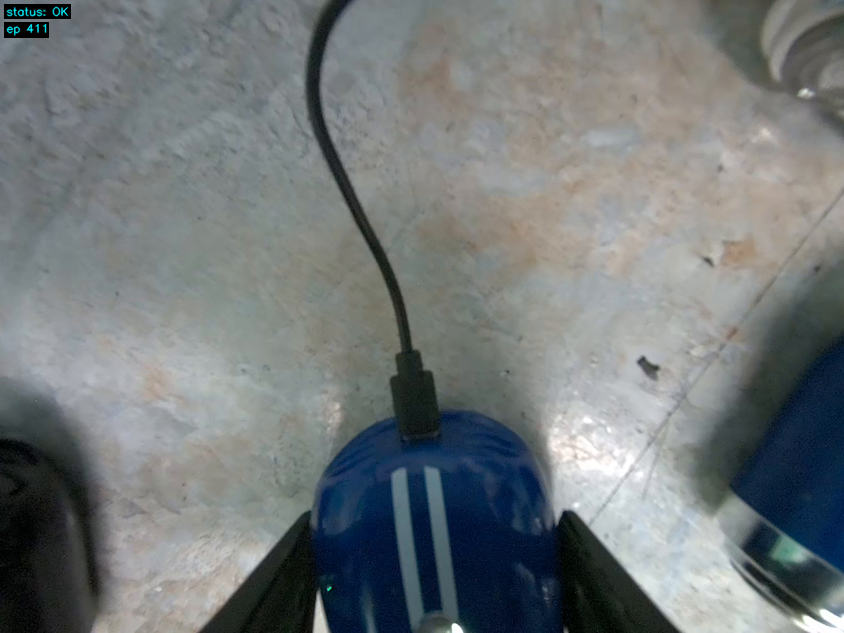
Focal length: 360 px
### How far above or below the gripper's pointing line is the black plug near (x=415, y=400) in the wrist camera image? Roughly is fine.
3 centimetres up in the tool frame.

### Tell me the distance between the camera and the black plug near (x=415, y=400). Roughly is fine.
The depth is 8 centimetres.

